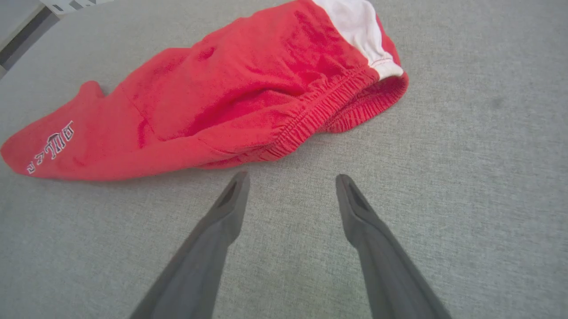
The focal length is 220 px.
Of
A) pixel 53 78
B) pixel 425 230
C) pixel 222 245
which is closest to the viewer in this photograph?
pixel 222 245

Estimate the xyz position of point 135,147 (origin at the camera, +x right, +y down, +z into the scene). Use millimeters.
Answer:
(-119, -8, 173)

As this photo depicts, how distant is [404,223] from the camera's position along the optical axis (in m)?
0.138

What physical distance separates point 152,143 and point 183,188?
43 mm

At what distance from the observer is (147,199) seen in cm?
18.1

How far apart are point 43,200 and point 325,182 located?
0.276m

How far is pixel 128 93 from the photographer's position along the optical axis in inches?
7.68

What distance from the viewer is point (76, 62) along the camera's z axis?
11.63 inches

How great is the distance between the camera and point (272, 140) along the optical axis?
0.137 meters

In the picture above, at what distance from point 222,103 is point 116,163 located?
0.094m

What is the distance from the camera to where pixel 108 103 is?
0.201m

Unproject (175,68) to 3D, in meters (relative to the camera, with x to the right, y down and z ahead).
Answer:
(-0.097, -0.080, 0.192)

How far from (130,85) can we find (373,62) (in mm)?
208

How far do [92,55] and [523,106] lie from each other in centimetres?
48.0

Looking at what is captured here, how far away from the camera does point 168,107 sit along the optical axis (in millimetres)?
173

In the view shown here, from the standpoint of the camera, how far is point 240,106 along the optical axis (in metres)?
0.165

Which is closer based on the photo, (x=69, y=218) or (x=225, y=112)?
(x=225, y=112)

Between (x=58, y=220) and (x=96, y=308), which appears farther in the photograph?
(x=58, y=220)

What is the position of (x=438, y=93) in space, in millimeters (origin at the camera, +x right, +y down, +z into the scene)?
(121, -51, 171)

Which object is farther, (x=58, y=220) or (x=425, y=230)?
(x=58, y=220)

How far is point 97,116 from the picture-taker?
0.202m

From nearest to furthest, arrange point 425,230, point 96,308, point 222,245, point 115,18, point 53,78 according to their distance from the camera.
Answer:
point 222,245
point 425,230
point 96,308
point 53,78
point 115,18

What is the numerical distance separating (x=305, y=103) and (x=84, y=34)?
0.423 m
